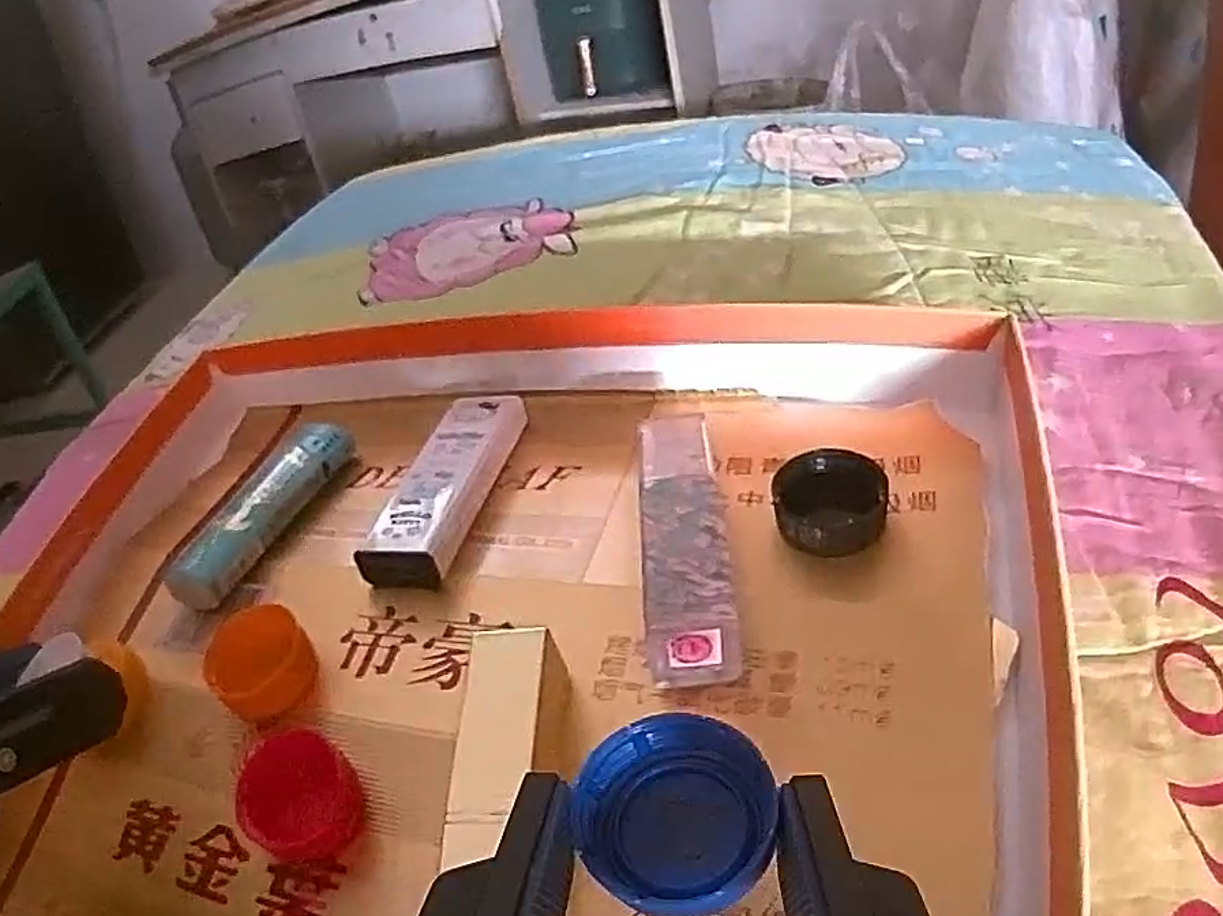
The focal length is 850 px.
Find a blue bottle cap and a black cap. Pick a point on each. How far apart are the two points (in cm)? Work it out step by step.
Blue bottle cap: pixel (674, 807), depth ≈ 12.3 cm
Black cap: pixel (831, 500), depth ≈ 21.0 cm
Offset across the image ≈ 6.7 cm
Depth offset = 21.0 − 12.3 = 8.7 cm
Total distance = √(offset across the image² + depth offset²) = √(6.7² + 8.7²) = 11.0 cm
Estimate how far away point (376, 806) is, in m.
0.180
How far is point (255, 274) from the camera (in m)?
0.438
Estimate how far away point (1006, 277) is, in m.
0.304
